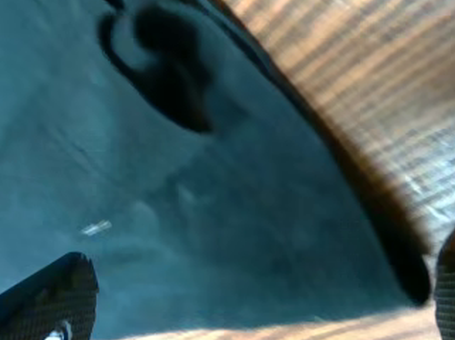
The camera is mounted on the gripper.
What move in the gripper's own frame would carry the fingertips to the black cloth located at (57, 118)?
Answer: Left 5.3 cm, up 2.1 cm, forward 3.3 cm.
